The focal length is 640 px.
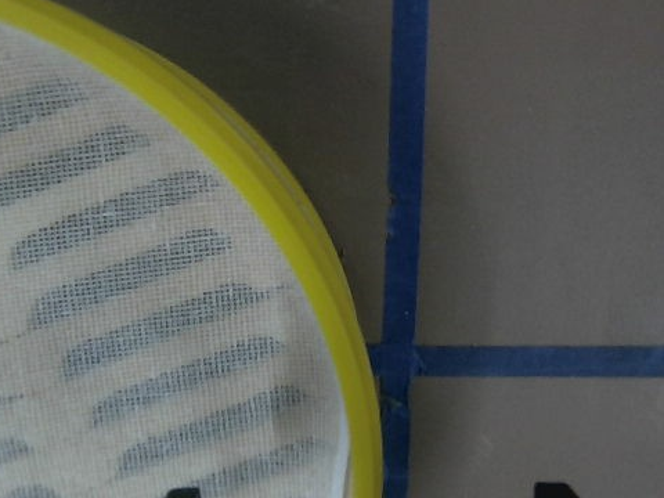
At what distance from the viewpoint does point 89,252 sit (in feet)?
0.527

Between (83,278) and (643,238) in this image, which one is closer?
(83,278)

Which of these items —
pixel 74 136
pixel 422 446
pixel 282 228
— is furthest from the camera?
pixel 422 446

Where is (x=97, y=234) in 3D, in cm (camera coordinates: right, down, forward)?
(-5.8, -0.4, 15.9)

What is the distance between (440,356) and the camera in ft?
0.642

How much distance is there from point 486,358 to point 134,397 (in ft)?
0.340

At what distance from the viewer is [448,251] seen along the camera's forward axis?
19.0 centimetres

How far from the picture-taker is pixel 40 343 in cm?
16.7

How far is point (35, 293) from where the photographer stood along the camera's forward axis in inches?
6.44

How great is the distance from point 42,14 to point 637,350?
0.182 meters

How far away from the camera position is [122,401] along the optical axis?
169mm

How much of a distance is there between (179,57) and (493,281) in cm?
11.0

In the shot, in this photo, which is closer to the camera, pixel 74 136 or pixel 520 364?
pixel 74 136

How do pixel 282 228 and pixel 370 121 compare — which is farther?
pixel 370 121

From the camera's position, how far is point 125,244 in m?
0.160

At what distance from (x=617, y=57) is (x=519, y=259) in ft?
0.201

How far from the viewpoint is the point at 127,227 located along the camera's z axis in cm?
15.9

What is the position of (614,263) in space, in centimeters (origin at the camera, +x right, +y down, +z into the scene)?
(8.3, 0.4, 19.2)

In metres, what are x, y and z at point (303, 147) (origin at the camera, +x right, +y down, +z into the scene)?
(-0.008, -0.029, 0.183)

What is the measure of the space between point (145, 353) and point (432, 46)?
113 millimetres

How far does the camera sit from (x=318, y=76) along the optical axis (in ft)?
0.591

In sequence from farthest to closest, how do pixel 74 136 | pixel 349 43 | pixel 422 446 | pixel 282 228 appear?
1. pixel 422 446
2. pixel 349 43
3. pixel 74 136
4. pixel 282 228

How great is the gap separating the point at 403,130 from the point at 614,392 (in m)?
0.104
